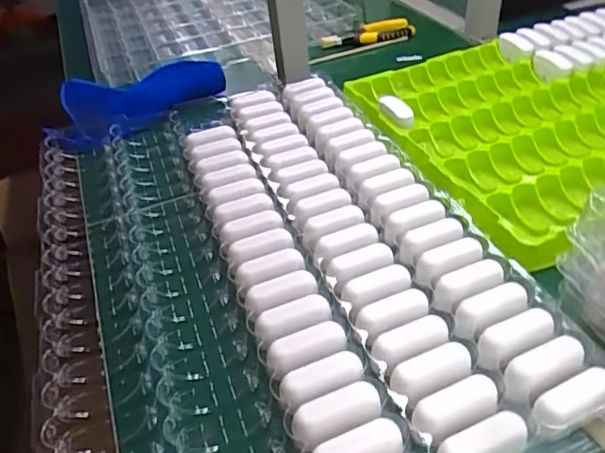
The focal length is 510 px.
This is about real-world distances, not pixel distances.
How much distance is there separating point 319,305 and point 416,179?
0.618ft

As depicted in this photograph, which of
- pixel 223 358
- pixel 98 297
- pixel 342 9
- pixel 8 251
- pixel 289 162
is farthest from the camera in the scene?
pixel 8 251

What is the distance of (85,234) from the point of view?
551 mm

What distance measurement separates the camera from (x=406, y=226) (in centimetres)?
48.1

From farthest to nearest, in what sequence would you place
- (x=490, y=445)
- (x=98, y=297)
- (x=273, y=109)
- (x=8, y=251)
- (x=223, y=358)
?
1. (x=8, y=251)
2. (x=273, y=109)
3. (x=98, y=297)
4. (x=223, y=358)
5. (x=490, y=445)

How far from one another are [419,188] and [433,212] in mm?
39

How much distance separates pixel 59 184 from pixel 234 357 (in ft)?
1.089

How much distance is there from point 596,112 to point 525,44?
21.9cm

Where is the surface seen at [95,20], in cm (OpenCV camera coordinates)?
(-45.0, -44.9, 115.3)

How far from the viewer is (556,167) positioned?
523 millimetres

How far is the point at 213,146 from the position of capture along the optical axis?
24.27 inches

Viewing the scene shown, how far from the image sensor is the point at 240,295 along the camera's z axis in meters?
0.444

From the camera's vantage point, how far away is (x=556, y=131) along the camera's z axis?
592 mm

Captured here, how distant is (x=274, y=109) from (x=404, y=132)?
6.82 inches

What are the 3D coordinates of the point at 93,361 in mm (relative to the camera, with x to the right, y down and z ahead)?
(-169, 110, 429)

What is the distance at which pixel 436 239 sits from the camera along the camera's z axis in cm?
46.2

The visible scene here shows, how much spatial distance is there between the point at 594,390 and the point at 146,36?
90.7 centimetres

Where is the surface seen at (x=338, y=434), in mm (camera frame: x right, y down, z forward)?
(24, 137, 336)

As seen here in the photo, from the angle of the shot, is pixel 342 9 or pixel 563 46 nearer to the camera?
pixel 563 46

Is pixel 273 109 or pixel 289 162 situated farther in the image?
pixel 273 109

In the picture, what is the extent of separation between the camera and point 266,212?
51.6cm

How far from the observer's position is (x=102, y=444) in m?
0.371

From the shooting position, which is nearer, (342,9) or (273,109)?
(273,109)
